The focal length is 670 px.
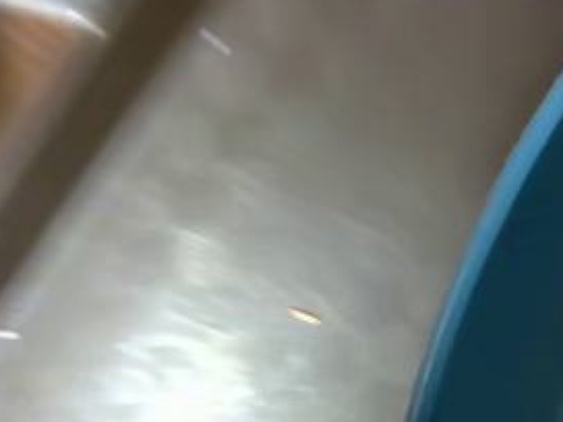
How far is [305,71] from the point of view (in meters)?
0.14

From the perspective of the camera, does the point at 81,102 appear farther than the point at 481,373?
Yes

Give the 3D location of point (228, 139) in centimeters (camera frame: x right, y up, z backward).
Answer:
(-1.1, 1.5, -14.7)

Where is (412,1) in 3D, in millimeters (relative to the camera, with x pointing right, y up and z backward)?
(27, 42, -135)

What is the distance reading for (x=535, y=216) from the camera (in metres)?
0.10

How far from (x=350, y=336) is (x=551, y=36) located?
74 mm

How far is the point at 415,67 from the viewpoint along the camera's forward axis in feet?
0.45

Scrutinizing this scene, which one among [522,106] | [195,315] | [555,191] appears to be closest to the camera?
[555,191]

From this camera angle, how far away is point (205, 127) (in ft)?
0.48

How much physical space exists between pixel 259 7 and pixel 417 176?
0.05 meters

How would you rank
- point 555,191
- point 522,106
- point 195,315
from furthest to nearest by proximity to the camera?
point 195,315 > point 522,106 > point 555,191

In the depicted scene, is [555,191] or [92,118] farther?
[92,118]

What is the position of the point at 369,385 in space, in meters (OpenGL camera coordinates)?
(0.019, -0.038, -0.143)

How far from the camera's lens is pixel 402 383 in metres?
0.14

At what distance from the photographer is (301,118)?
0.14m

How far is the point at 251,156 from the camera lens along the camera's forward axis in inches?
5.75

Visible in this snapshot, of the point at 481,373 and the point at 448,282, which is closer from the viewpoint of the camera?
the point at 481,373

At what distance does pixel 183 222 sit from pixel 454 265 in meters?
0.06

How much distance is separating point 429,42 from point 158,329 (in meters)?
0.09

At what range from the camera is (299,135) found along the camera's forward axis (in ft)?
0.47

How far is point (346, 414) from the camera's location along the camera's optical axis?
0.475 feet

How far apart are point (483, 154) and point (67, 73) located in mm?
91

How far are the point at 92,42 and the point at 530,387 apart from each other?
114 mm
